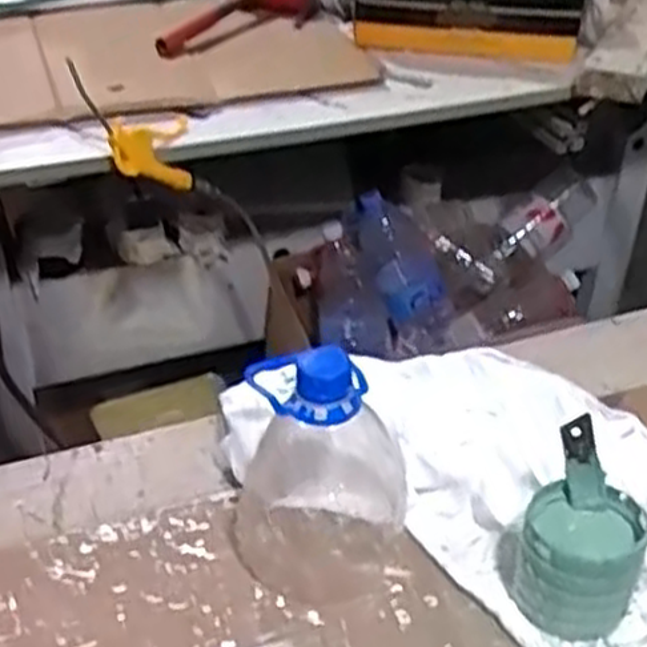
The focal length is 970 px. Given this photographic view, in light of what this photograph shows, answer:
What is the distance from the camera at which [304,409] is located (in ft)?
1.715

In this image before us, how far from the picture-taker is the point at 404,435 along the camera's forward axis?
0.628 meters

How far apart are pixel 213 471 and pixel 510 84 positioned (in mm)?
826

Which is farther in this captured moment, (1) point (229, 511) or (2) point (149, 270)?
(2) point (149, 270)

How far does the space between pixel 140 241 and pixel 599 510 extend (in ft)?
3.796

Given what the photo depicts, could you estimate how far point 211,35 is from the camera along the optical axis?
1.386 metres

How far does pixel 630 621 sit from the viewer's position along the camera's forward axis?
1.797 feet

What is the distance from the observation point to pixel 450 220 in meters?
1.765

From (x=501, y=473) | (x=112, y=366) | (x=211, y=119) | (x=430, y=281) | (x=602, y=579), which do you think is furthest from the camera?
(x=112, y=366)

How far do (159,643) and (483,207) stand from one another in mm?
1313

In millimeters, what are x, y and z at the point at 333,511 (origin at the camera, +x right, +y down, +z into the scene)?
(6, 119, 610)

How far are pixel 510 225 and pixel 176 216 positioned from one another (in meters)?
0.552

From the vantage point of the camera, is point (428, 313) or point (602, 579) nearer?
point (602, 579)

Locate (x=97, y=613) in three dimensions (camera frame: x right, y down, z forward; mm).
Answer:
(-130, 167, 549)

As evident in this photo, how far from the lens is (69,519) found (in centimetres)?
61.7

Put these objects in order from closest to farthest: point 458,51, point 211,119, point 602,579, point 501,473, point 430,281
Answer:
point 602,579
point 501,473
point 211,119
point 458,51
point 430,281

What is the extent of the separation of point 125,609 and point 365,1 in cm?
103.2

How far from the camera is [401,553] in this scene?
0.581 metres

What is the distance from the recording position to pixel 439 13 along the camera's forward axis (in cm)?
130.4

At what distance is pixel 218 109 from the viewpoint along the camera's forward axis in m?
1.217

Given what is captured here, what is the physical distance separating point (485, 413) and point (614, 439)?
8.3 centimetres

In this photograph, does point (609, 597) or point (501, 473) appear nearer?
point (609, 597)

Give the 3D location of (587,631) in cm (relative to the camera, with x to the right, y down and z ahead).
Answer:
(14.5, 17.0, 53.7)
